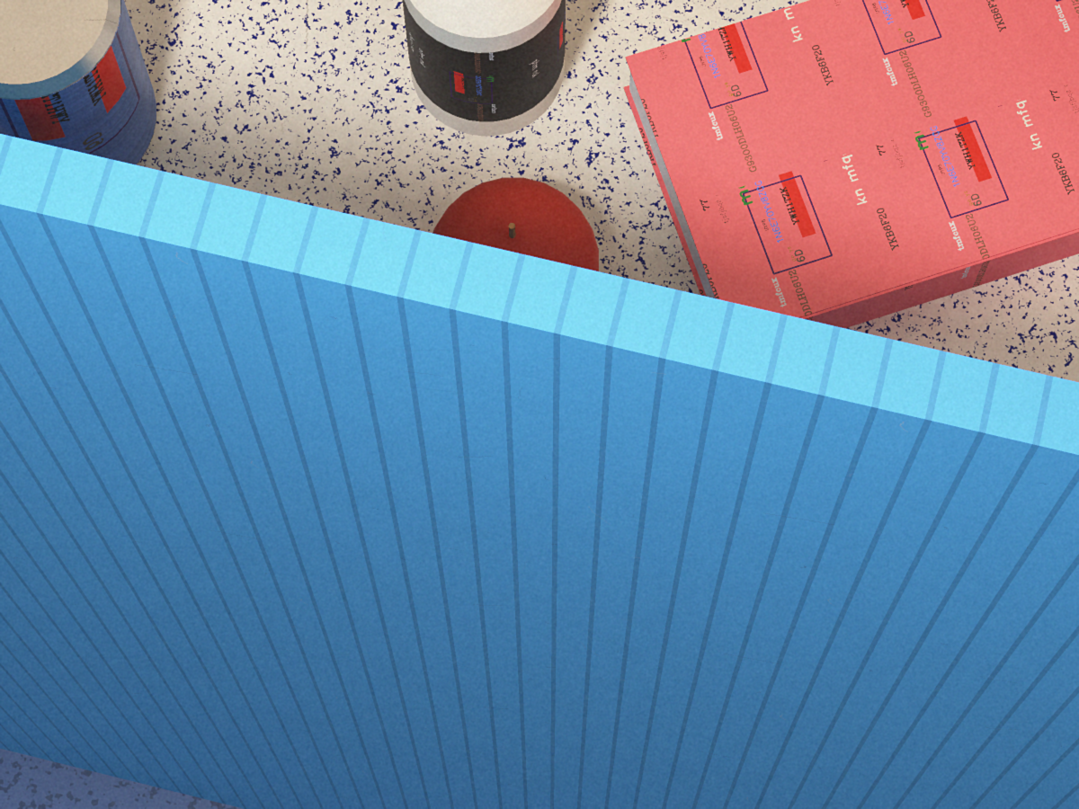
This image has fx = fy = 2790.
pixel (669, 148) depth: 1114 millimetres.
estimated depth of pixel (590, 85): 1156 millimetres.
depth at pixel (52, 30): 1043 millimetres.
pixel (644, 269) depth from viewpoint: 1131 millimetres.
closest between pixel (182, 765) and pixel (1036, 13): Pixel (1036, 13).
